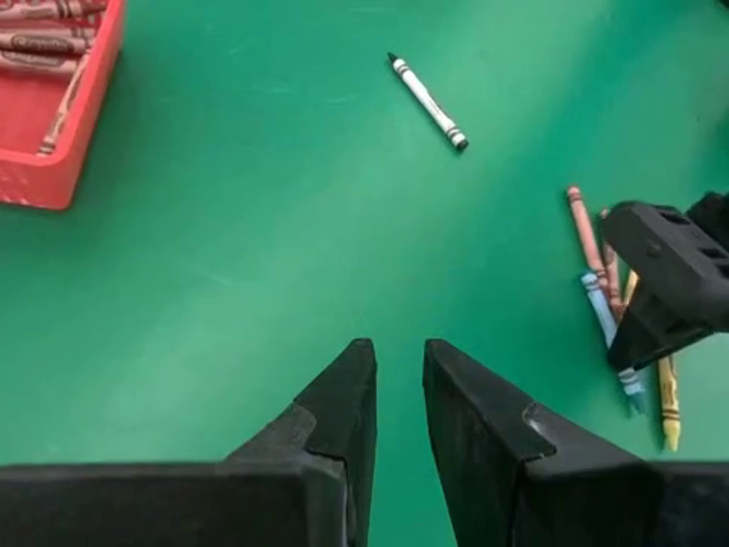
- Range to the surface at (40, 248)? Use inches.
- 8.6 inches
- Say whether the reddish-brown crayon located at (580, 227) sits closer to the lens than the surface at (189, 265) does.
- no
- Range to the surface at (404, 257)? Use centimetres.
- 28.6 centimetres
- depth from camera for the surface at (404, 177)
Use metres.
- 0.313 metres
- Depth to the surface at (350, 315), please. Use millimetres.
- 258 millimetres
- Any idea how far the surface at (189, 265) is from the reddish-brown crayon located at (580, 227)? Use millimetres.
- 258 millimetres
